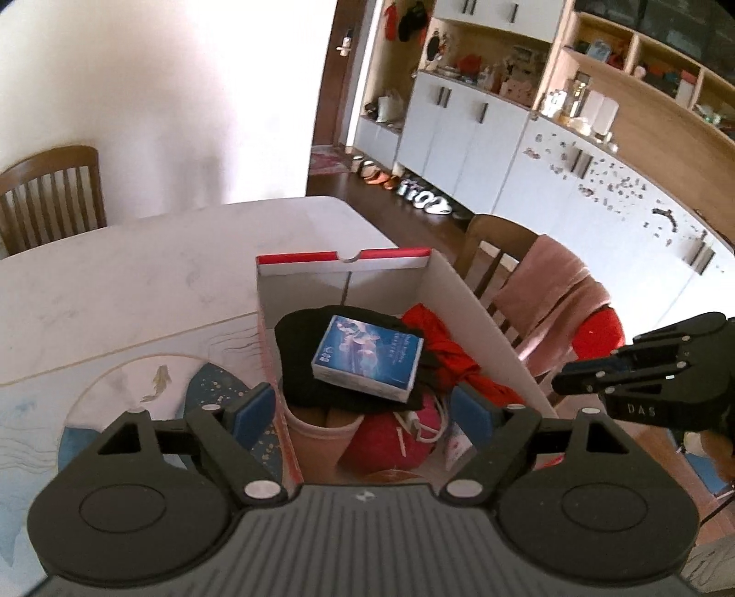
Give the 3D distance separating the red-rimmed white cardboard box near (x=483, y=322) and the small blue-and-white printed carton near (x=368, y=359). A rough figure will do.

About 6 inches.

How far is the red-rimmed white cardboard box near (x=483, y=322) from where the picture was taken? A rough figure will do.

About 13 inches.

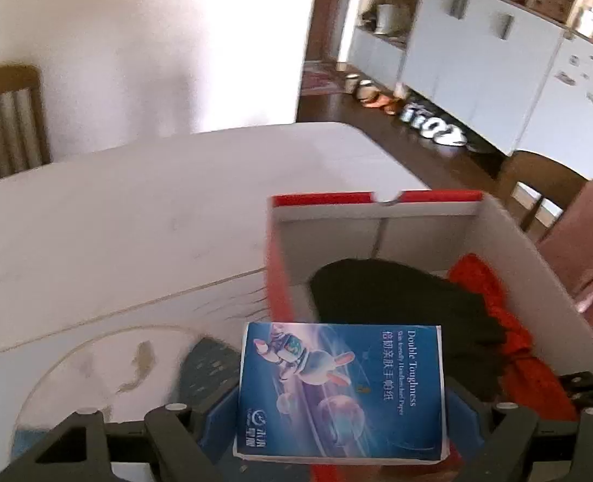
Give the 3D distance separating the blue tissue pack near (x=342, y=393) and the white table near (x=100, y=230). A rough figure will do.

About 15 inches.

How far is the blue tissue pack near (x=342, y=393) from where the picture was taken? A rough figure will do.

About 5 inches.

